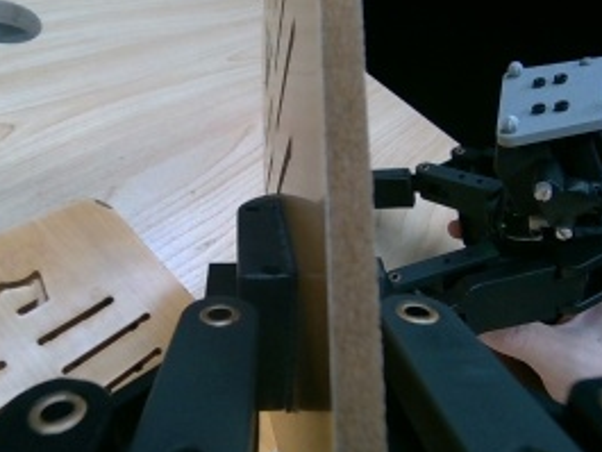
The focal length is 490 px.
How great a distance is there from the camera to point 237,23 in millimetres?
403

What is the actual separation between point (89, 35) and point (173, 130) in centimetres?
9.9

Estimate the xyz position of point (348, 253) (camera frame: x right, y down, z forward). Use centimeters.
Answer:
(0.6, 0.3, 6.2)

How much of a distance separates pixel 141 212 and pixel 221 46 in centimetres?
18.4

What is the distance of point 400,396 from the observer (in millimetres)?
67

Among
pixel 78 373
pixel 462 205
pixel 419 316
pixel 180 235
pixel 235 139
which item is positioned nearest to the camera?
pixel 419 316

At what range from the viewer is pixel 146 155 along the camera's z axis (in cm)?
26.9

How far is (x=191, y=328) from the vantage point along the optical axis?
2.77 inches

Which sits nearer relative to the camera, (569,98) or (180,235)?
(569,98)

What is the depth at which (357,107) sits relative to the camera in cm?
6.4

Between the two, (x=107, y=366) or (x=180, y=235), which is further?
(x=180, y=235)

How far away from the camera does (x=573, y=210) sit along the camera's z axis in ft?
0.63

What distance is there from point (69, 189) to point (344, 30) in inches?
8.08

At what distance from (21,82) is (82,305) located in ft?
0.50

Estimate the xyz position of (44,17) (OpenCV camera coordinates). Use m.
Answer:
(-0.171, -0.140, 0.305)

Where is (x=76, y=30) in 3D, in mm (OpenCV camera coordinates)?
(-151, -131, 310)

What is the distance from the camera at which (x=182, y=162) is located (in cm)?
27.7

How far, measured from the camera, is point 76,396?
5.9 cm

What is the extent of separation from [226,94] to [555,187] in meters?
0.22

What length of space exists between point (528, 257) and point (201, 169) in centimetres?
17.0

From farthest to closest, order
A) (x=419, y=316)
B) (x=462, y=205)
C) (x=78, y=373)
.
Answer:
1. (x=462, y=205)
2. (x=78, y=373)
3. (x=419, y=316)

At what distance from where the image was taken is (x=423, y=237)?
1.073 ft
